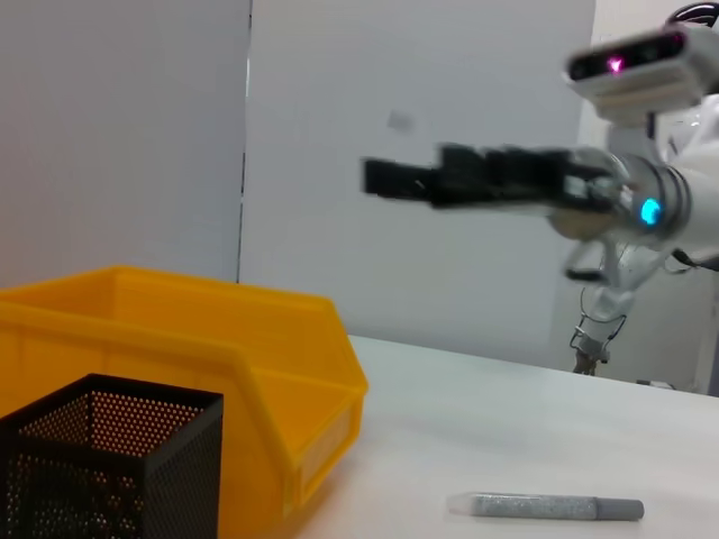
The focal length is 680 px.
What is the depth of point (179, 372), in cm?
38.1
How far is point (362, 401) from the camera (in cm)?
48.4
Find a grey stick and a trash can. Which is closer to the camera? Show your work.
Grey stick: pixel (549, 509), depth ≈ 45.0 cm
Trash can: pixel (170, 359), depth ≈ 38.1 cm
Depths: 38.1 < 45.0
Answer: trash can
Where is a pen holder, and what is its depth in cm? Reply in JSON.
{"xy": [107, 455], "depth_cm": 26.1}
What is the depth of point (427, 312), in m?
0.850
